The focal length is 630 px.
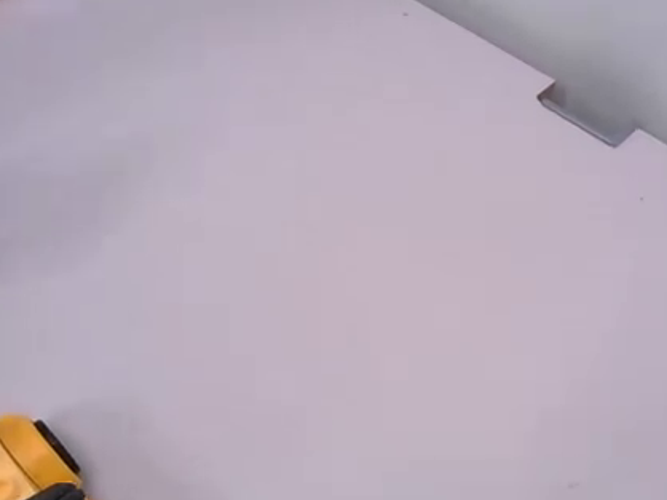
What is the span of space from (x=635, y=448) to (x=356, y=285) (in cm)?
15.4

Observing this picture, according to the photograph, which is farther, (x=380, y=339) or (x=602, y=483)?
(x=380, y=339)

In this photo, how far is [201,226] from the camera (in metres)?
0.34

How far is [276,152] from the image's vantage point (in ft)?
1.25

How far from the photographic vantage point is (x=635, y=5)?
391 mm

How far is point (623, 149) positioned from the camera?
1.298ft

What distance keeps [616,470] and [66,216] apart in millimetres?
303

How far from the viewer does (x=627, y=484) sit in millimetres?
259

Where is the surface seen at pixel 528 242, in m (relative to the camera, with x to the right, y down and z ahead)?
(0.110, -0.004, 0.344)

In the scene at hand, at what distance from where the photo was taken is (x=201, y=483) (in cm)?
25.9

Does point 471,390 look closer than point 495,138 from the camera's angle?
Yes

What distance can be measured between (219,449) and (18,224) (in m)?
0.17

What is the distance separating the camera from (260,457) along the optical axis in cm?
26.6

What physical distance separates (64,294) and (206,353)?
0.08 metres

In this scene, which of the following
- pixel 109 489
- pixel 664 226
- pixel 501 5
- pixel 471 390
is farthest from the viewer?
pixel 501 5

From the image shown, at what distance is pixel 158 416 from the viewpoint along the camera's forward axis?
27.7 centimetres

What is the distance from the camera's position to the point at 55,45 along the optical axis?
1.431ft

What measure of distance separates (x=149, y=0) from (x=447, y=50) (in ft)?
0.72

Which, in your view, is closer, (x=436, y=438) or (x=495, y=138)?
(x=436, y=438)

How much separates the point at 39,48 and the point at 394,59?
0.776 ft

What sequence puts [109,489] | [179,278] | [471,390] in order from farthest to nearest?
[179,278]
[471,390]
[109,489]

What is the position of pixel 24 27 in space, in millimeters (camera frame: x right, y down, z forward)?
(-208, -149, 447)

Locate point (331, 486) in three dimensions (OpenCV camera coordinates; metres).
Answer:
(-0.001, 0.099, 0.258)
